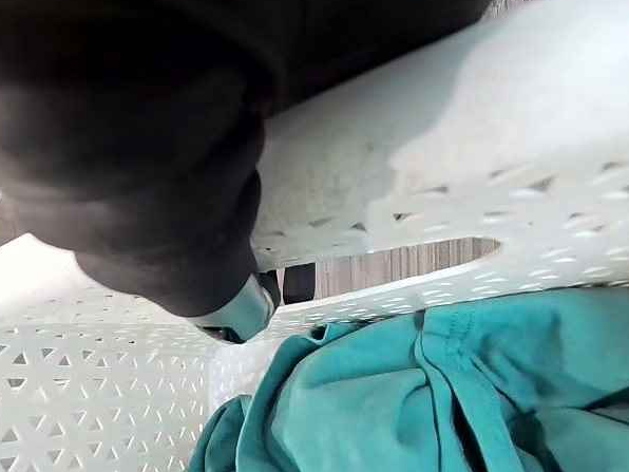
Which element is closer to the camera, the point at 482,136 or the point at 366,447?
the point at 482,136

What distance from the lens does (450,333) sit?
15.6 centimetres

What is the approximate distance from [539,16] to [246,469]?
0.606ft

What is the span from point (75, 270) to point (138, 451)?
0.174 metres

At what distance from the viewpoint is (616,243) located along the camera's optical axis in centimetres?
9.8

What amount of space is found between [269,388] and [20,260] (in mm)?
128

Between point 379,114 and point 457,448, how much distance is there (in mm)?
119

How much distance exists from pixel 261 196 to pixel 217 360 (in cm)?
24.8

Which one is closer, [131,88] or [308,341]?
[131,88]

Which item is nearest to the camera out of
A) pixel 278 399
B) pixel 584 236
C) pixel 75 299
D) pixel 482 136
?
pixel 482 136

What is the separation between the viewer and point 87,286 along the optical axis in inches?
4.20

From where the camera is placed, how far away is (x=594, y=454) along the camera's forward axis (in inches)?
4.59

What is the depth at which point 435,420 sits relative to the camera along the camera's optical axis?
0.121m

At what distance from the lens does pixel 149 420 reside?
0.709ft

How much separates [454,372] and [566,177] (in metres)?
0.100

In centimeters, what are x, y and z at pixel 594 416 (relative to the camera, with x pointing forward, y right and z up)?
(12.4, 10.8, -7.0)

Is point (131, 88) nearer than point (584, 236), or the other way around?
point (131, 88)

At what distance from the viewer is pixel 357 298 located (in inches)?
6.08

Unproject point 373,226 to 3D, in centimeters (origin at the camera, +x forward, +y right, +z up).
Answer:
(8.2, 1.5, 0.2)

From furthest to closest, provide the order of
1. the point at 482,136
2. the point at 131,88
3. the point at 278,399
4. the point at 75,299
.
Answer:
the point at 278,399 > the point at 75,299 > the point at 482,136 > the point at 131,88

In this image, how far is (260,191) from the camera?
6.8cm

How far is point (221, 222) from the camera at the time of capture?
6.1 cm

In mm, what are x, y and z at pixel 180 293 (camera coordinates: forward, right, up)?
(71, -31, -13)
